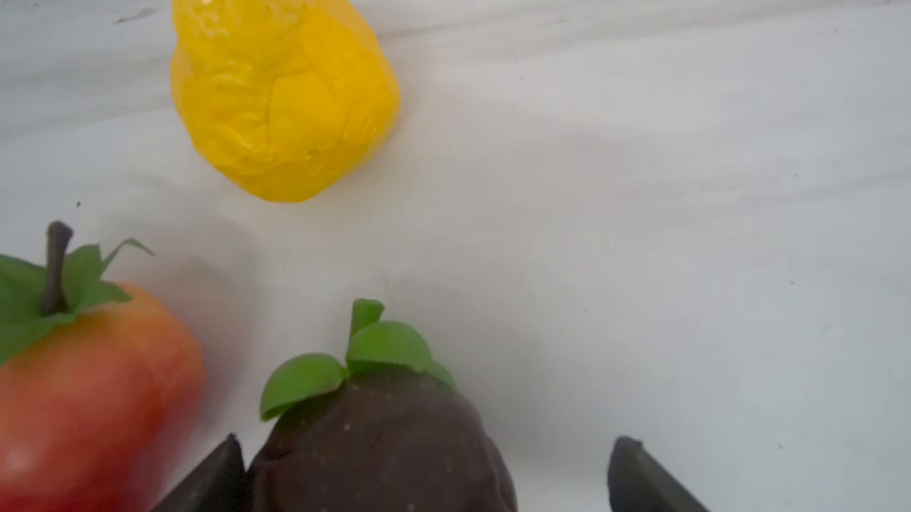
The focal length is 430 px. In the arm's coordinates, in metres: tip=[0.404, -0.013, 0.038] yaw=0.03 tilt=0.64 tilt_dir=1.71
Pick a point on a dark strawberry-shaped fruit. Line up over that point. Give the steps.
Dark strawberry-shaped fruit: at (386, 498)
Going straight down, the gripper lands at: (429, 463)
Offset right in the picture ≈ -0.006 m
Offset up in the picture ≈ 0.004 m
Picture right, in the arm's axes = (cos(yaw), sin(yaw)) = (cos(0.03), sin(0.03)) = (1.000, 0.030)
Picture up, in the arm's axes = (-sin(yaw), cos(yaw)) = (-0.030, 1.000)
Move = offset right · picture right + offset up · picture up = -0.006 · (1.000, 0.030) + 0.004 · (-0.030, 1.000) = (-0.006, 0.004) m
Target = tip + move = (0.404, -0.013) + (-0.006, 0.004) = (0.398, -0.009) m
Length of the move = √((-0.006)² + 0.004²) = 0.007 m
Lined up before the move (within 0.02 m)? 0.007 < 0.02, so yes
